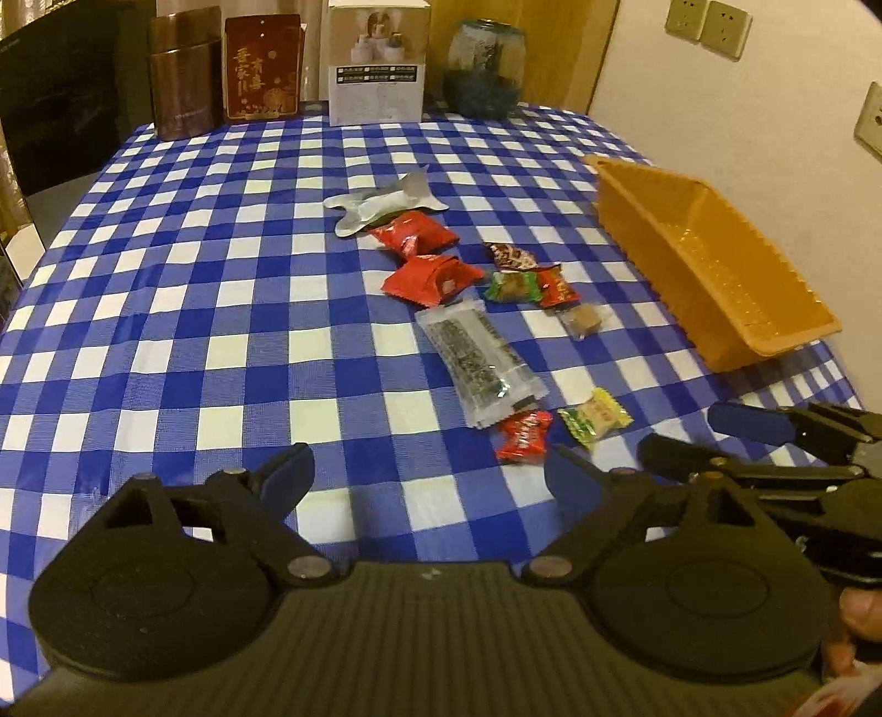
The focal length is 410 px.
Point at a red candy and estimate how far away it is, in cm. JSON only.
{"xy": [525, 432], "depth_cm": 21.3}
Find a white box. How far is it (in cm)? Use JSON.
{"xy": [378, 46], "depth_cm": 42.7}
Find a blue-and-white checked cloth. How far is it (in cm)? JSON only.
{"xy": [197, 325], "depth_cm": 24.9}
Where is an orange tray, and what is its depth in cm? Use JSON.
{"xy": [736, 297], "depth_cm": 35.7}
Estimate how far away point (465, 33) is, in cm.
47.3
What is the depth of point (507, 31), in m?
0.461
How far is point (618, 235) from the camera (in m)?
0.370
